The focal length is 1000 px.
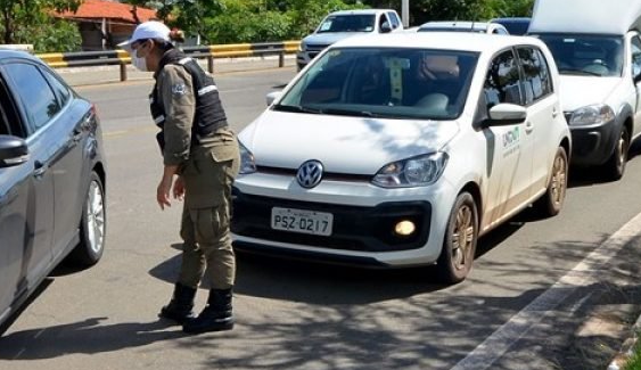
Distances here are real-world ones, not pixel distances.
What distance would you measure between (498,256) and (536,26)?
621cm

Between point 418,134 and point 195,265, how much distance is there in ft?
6.05

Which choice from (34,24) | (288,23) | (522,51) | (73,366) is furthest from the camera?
(288,23)

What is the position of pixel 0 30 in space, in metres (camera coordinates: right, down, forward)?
(-10.04, -4.86, 30.85)

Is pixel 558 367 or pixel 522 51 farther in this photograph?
pixel 522 51

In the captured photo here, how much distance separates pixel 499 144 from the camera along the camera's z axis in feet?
23.8

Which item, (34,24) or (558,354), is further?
(34,24)

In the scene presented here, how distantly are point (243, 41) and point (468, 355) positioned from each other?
34.5 meters

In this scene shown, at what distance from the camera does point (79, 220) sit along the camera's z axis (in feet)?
21.5

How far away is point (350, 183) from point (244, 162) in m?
0.81

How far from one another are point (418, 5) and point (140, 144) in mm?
38757

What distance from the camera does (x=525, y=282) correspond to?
6829 millimetres

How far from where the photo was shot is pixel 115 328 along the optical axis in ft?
18.7

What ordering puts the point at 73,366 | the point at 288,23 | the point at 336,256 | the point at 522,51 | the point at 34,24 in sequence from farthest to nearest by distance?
the point at 288,23
the point at 34,24
the point at 522,51
the point at 336,256
the point at 73,366

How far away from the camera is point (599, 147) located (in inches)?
410

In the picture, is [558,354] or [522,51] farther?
[522,51]

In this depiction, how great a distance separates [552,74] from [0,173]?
544cm

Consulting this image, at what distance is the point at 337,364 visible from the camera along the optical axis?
5.19m

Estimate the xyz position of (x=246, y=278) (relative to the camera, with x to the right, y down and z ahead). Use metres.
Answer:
(-0.50, 0.64, 6.77)

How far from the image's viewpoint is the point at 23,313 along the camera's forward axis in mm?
5896

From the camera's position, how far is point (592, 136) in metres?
10.3

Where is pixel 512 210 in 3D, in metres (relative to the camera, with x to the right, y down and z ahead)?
(1.49, 0.19, 7.81)

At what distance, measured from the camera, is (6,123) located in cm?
553
